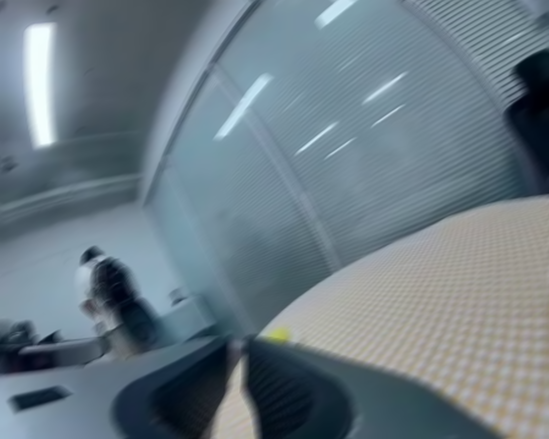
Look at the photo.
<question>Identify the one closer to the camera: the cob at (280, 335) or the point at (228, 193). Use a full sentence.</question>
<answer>Comparing the cob at (280, 335) with the point at (228, 193), the nearer to the camera is the cob at (280, 335).</answer>
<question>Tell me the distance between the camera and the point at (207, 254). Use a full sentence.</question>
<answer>The point at (207, 254) lies at roughly 171.7 centimetres from the camera.</answer>
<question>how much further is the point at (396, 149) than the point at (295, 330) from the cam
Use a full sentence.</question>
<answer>Behind the point at (295, 330), at a greater camera distance, sits the point at (396, 149), by 32.3 centimetres.</answer>
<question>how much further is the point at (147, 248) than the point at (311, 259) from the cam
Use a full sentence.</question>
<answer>Measured from the camera, the point at (147, 248) sits behind the point at (311, 259) by 111.5 centimetres.</answer>
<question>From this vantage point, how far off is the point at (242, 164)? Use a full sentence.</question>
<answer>In this image, the depth of the point at (242, 164) is roughly 125.3 centimetres.</answer>
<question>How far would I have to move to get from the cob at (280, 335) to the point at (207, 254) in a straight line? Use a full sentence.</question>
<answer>The point at (207, 254) lies at a distance from the cob at (280, 335) of about 147.6 centimetres.</answer>
